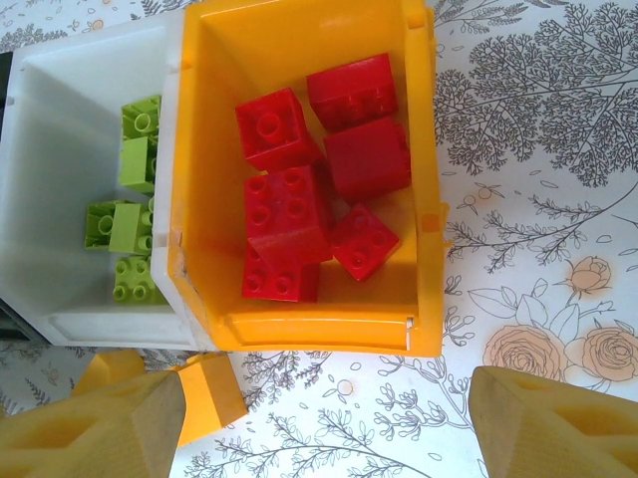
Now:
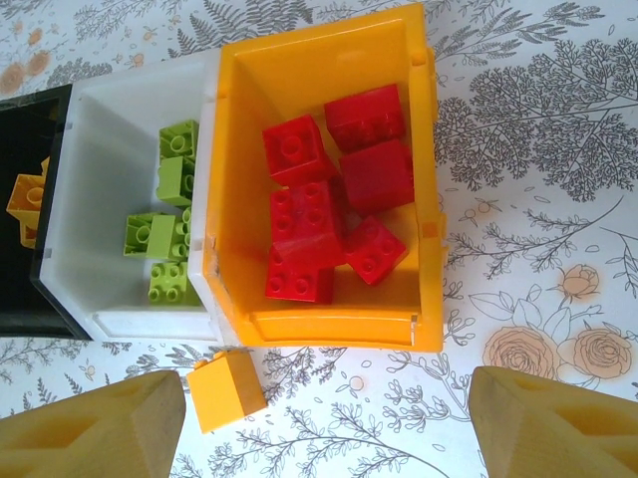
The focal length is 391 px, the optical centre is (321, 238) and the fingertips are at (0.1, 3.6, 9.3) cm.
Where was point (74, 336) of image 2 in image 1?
[30, 339]
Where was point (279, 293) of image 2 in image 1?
[258, 292]
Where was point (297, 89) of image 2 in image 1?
[275, 58]
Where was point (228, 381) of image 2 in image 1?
[203, 387]
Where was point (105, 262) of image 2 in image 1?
[62, 257]
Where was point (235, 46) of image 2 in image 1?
[202, 7]
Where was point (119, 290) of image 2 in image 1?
[79, 288]
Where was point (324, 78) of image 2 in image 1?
[306, 46]
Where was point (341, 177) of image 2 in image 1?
[326, 160]
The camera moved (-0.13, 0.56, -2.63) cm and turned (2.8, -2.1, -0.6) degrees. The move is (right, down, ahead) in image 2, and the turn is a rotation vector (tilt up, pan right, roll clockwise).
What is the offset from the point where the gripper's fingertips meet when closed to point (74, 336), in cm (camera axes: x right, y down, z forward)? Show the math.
Same point in image 1: (30, 339)
Lens distortion: small
With the camera's turn undone = (30, 339) rotated by (-2.8, 2.1, 0.6) degrees = (47, 354)
Shift in x = 47 - 74 = -27 px
Pixels from centre = 47 - 321 = -274 px
Depth = (focal length * move right - pixels from centre * move ahead) / shift = (391 * (-0.13) - (-274) * (-2.63)) / (-27) = (-50.83 - 720.62) / (-27) = -771.45 / (-27) = 28.6 cm
Right of the camera ~ -18.4 cm
Down from the camera ~ 7.2 cm
From the fingertips = (right, down, depth) - fingertips = (-18.4, 7.2, 28.6) - (0.1, 3.6, 9.3) = (-18.5, 3.6, 19.3) cm
Between the fingers? no
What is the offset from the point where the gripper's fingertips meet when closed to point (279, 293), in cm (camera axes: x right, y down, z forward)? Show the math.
Same point in image 1: (258, 292)
Lens distortion: small
With the camera's turn undone = (258, 292) rotated by (-2.8, 2.1, 0.6) degrees = (272, 311)
Shift in y = 311 - 293 = 18 px
Pixels from centre = 311 - 238 = 73 px
Depth = (focal length * move down - pixels from centre * move ahead) / shift = (391 * 0.56 - 73 * (-2.63)) / 18 = (218.96 - (-191.99)) / 18 = 410.95 / 18 = 22.8 cm
Right of the camera = (x - centre x) * depth / focal length = (279 - 321) * 22.8 / 391 = -2.4 cm
Down from the camera = (y - centre y) * depth / focal length = (293 - 238) * 22.8 / 391 = 3.2 cm
From the fingertips = (right, down, depth) - fingertips = (-2.4, 3.2, 22.8) - (0.1, 3.6, 9.3) = (-2.5, -0.4, 13.5) cm
Between the fingers? no
